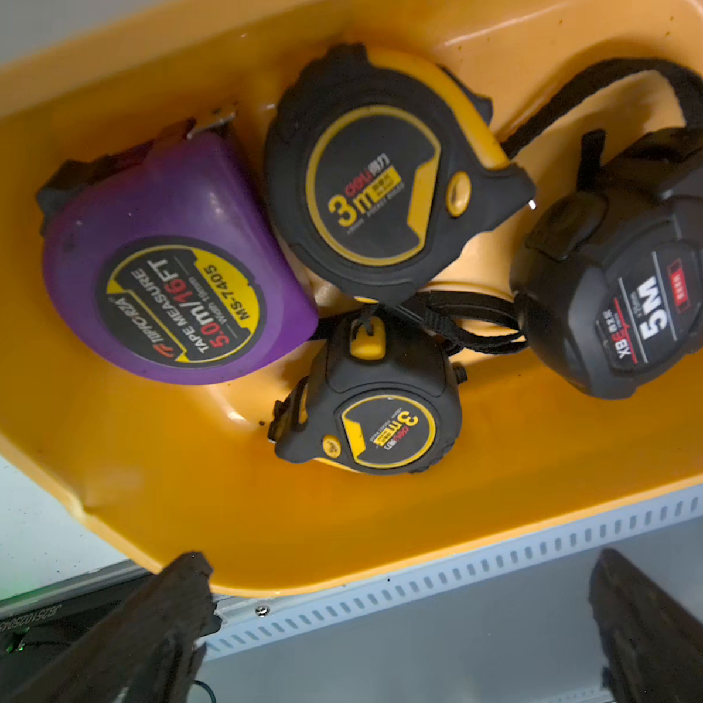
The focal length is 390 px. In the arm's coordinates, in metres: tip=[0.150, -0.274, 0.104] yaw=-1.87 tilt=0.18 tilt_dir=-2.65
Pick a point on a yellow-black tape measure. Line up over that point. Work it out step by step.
Yellow-black tape measure: at (393, 177)
Going straight down, the gripper lands at: (380, 404)
Error right in the image ≈ 0.006 m
Error up in the image ≈ 0.072 m
Image right, in the arm's axes = (cos(yaw), sin(yaw)) = (cos(-1.87), sin(-1.87)) = (-0.295, -0.956)
Image up, in the arm's axes = (-sin(yaw), cos(yaw)) = (0.956, -0.295)
Move = error right × image right + error up × image up = 0.006 × (-0.295, -0.956) + 0.072 × (0.956, -0.295) = (0.067, -0.027) m
Target = tip + move = (0.150, -0.274) + (0.067, -0.027) = (0.217, -0.301) m
Length of the move = √(0.067² + (-0.027)²) = 0.072 m
Lined up before moving (within 0.02 m)? 0.072 ≥ 0.02, so no
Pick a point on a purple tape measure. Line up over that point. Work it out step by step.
Purple tape measure: at (170, 282)
Going straight down, the gripper lands at: (380, 404)
Error right in the image ≈ -0.057 m
Error up in the image ≈ 0.048 m
Image right, in the arm's axes = (cos(yaw), sin(yaw)) = (cos(-1.87), sin(-1.87)) = (-0.295, -0.956)
Image up, in the arm's axes = (-sin(yaw), cos(yaw)) = (0.956, -0.295)
Move = error right × image right + error up × image up = -0.057 × (-0.295, -0.956) + 0.048 × (0.956, -0.295) = (0.063, 0.040) m
Target = tip + move = (0.150, -0.274) + (0.063, 0.040) = (0.213, -0.234) m
Length of the move = √(0.063² + 0.040²) = 0.075 m
Lined up before moving (within 0.02 m)? 0.075 ≥ 0.02, so no
